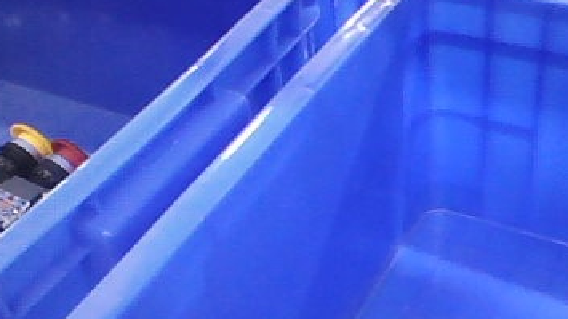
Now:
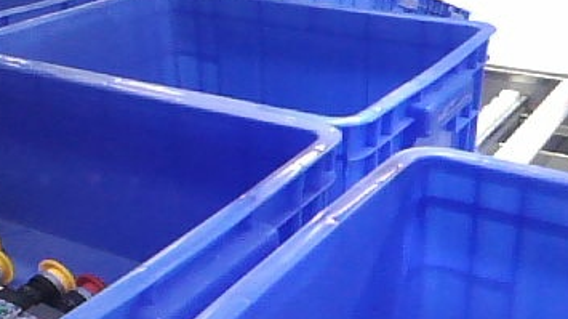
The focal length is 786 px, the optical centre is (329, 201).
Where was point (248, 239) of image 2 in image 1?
[212, 113]
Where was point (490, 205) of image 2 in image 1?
[505, 39]
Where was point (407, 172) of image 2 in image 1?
[400, 7]
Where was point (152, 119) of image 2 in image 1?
out of view
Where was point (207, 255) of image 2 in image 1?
[161, 143]
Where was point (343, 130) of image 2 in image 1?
out of view
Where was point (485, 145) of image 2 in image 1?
out of view
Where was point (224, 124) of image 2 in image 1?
out of view
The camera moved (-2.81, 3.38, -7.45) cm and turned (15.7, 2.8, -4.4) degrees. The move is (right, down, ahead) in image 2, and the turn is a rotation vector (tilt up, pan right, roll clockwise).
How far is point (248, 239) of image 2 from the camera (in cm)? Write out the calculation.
Same point in image 1: (212, 113)
Lens distortion: small
With the camera's turn undone = (212, 113) rotated by (-15.7, -2.8, 4.4) degrees = (170, 319)
Parallax in y = 319 - 239 = 80 px
Pixels from centre = 319 - 201 = 118 px
Depth = (focal length · move down - pixels from centre · move ahead) / parallax = (786 · 3.38 - 118 · (-7.45)) / 80 = (2656.68 - (-879.1)) / 80 = 3535.78 / 80 = 44.2 cm
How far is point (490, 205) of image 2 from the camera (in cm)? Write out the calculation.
Same point in image 1: (505, 39)
Lens distortion: small
With the camera's turn undone = (505, 39) rotated by (-15.7, -2.8, 4.4) degrees = (466, 269)
Parallax in y = 269 - 205 = 64 px
Pixels from centre = 269 - 201 = 68 px
Depth = (focal length · move down - pixels from centre · move ahead) / parallax = (786 · 3.38 - 68 · (-7.45)) / 64 = (2656.68 - (-506.6)) / 64 = 3163.28 / 64 = 49.4 cm
